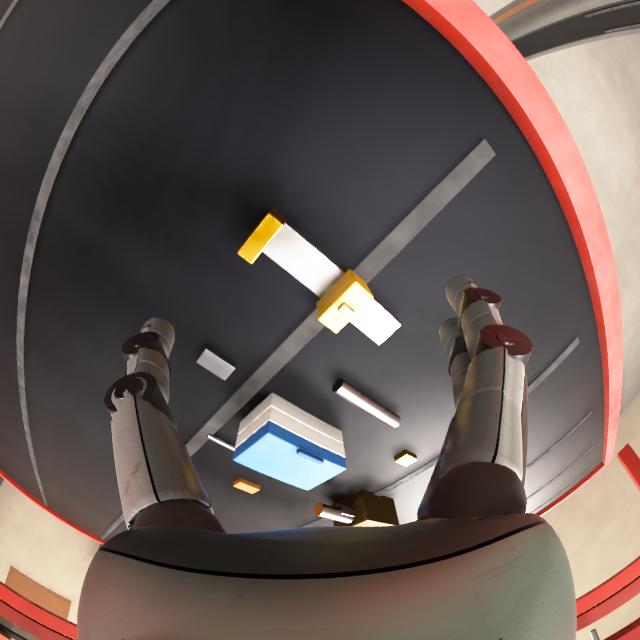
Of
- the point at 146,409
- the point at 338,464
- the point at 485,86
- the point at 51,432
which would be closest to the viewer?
the point at 146,409

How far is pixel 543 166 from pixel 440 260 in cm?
20.3

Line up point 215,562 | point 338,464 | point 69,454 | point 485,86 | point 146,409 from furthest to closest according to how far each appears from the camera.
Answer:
point 69,454 → point 338,464 → point 485,86 → point 146,409 → point 215,562

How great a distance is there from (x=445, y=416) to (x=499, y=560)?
1.596 feet

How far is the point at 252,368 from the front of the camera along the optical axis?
0.368 meters

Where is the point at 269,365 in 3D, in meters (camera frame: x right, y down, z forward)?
(-0.066, 0.059, 0.359)

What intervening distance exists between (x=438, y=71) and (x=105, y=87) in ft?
1.244

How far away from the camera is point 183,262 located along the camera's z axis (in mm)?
294

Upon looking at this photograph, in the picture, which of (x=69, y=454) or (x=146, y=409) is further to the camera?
(x=69, y=454)

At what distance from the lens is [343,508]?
1.640ft

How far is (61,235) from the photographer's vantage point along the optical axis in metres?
0.256

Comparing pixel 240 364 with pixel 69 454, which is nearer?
pixel 240 364

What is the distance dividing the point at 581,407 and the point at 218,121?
970 mm

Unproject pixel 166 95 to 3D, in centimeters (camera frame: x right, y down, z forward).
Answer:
(-16.3, -23.9, 20.0)

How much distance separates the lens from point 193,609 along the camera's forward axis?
1.7 centimetres

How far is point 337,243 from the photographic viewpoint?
0.967 feet

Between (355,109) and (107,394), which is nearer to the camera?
(107,394)

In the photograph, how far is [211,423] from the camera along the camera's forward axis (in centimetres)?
41.1

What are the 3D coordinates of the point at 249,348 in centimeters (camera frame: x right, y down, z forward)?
(-9.0, 3.7, 35.3)

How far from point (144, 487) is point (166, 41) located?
0.384 meters

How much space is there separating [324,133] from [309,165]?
37 millimetres

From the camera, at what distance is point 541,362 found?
40.3 centimetres

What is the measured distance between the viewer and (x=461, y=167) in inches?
9.85
